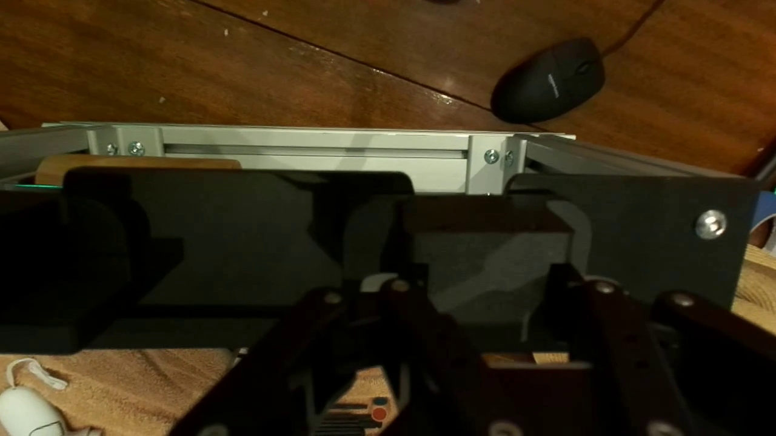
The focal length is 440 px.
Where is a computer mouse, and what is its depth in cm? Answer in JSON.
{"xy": [553, 82], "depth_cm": 40.8}
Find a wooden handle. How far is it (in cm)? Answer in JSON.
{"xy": [55, 165], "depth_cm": 26.7}
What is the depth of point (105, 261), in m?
0.17
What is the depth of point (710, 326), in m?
0.11
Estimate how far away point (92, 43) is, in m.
0.40
